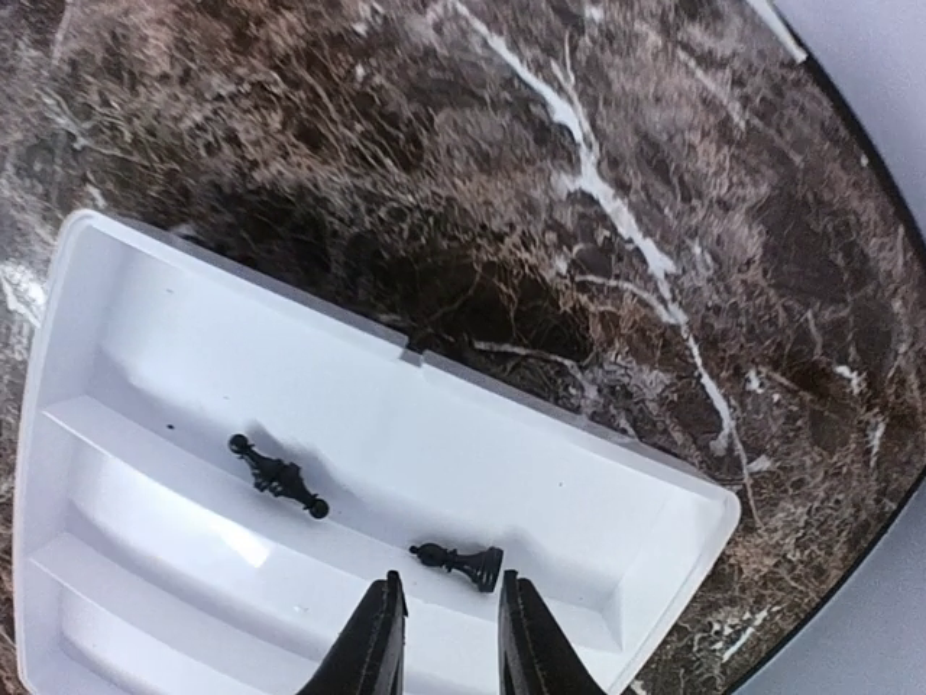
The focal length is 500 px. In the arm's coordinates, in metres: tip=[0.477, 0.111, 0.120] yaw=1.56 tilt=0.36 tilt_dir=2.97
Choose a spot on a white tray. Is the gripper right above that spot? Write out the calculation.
White tray: at (174, 332)
Going straight down, the gripper lands at: (437, 460)
Error right in the image ≈ -0.108 m
Error up in the image ≈ 0.053 m
Image right, in the arm's axes = (cos(yaw), sin(yaw)) = (cos(1.56), sin(1.56)) = (0.011, 1.000)
Image up, in the arm's axes = (-sin(yaw), cos(yaw)) = (-1.000, 0.011)
Move = error right × image right + error up × image up = -0.108 × (0.011, 1.000) + 0.053 × (-1.000, 0.011) = (-0.054, -0.107) m
Target = tip + move = (0.477, 0.111) + (-0.054, -0.107) = (0.423, 0.004) m
Distance to move = √((-0.054)² + (-0.107)²) = 0.120 m
Lined up (within 0.02 m)? 0.120 ≥ 0.02, so no
